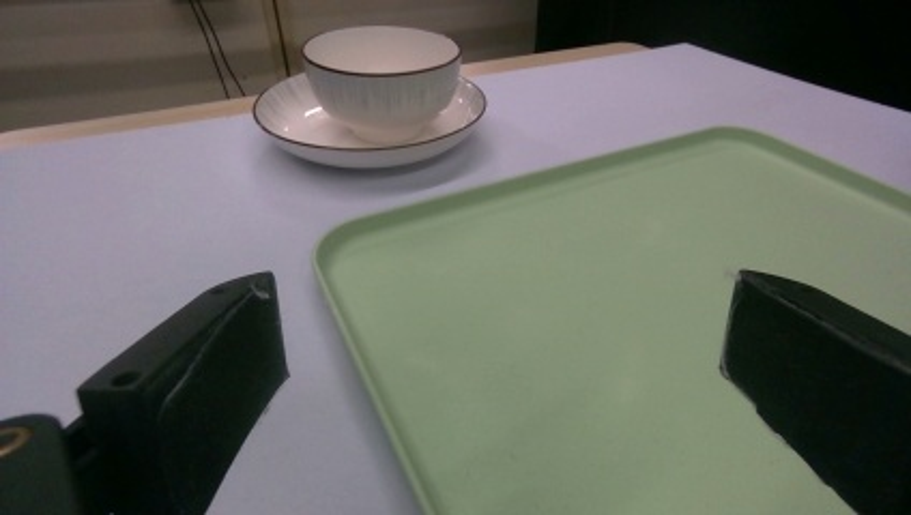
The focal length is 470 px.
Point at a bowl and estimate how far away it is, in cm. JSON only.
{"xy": [370, 54], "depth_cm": 38.1}
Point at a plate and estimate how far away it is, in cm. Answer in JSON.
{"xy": [312, 129], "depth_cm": 37.9}
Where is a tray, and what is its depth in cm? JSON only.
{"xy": [527, 292], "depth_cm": 24.0}
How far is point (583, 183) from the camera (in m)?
0.33
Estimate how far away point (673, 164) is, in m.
0.35
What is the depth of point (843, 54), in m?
0.73
